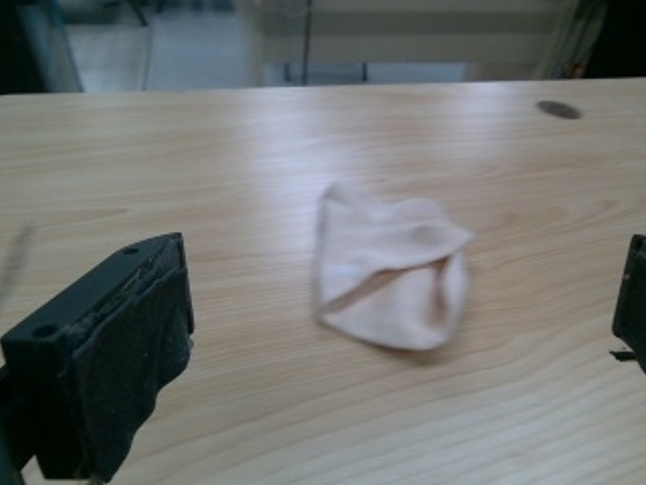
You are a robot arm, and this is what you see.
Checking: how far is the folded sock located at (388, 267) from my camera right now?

I'd estimate 0.227 metres.

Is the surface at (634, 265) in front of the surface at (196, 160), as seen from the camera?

Yep

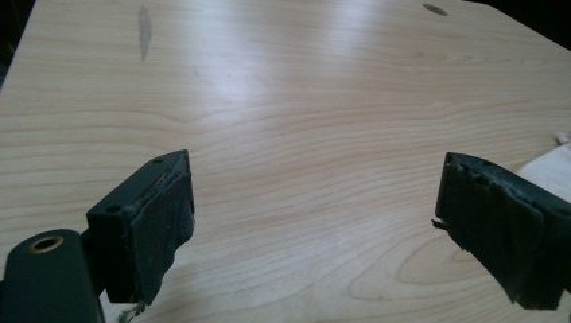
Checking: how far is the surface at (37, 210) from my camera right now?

I'd estimate 0.119 metres.

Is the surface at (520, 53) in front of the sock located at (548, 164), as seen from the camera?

Nope

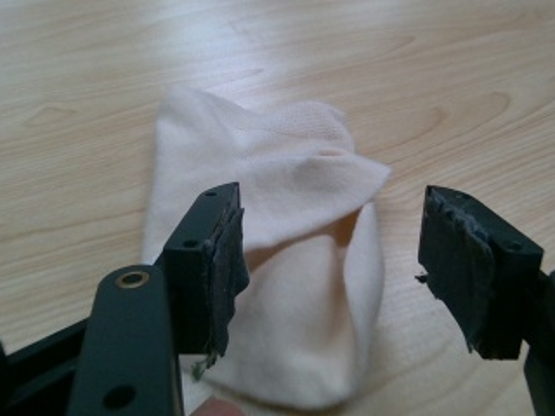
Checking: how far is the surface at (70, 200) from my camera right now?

I'd estimate 0.147 metres.

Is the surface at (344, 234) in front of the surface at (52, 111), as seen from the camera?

Yep

